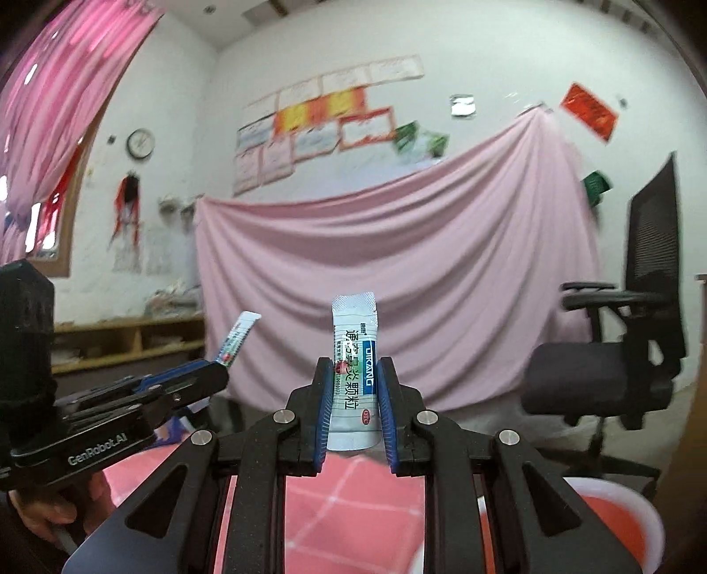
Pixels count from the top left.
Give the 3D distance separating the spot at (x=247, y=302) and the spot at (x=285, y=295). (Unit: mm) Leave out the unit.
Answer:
208
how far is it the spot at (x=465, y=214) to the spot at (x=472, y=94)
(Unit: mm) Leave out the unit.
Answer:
671
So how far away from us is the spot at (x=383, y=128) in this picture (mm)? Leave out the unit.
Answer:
1094
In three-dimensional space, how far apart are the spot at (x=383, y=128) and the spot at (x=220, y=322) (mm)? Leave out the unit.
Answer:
1204
